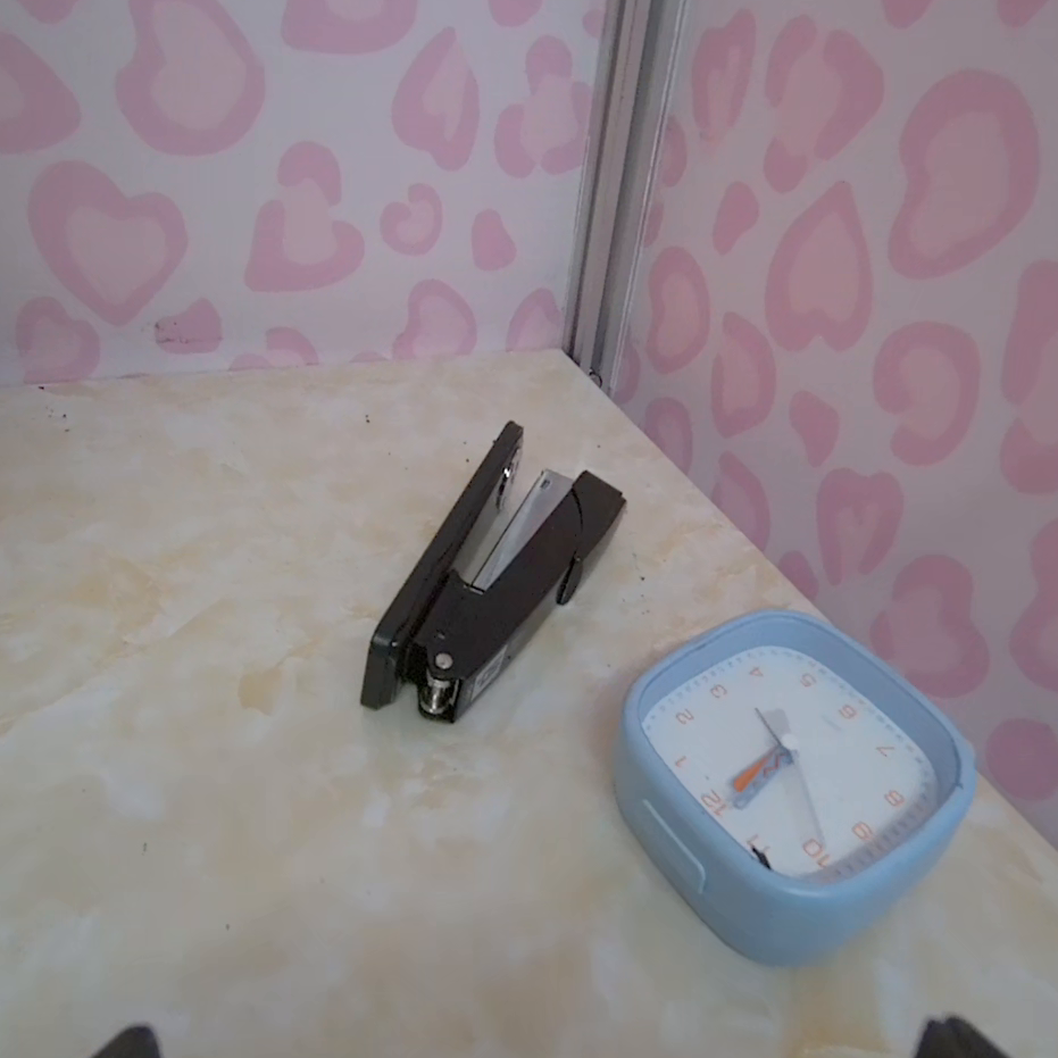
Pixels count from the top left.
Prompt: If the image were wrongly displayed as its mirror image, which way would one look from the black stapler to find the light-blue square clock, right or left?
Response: Left.

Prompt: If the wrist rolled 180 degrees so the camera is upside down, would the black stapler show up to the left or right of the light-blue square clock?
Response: Right.

